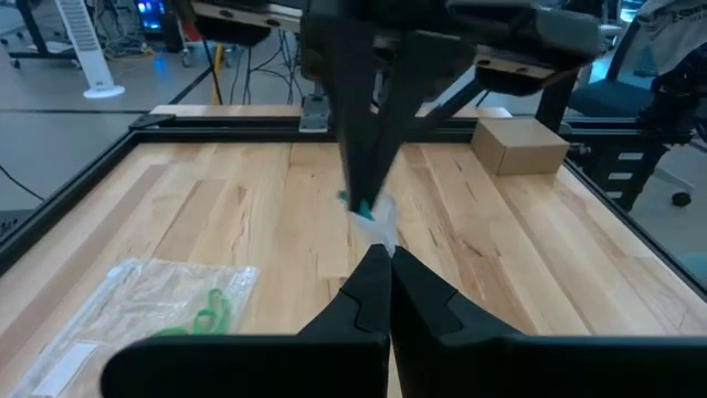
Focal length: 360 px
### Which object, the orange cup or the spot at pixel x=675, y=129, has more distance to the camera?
The camera can't see the orange cup from here.

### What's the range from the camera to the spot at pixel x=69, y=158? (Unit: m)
roughly 2.109 metres

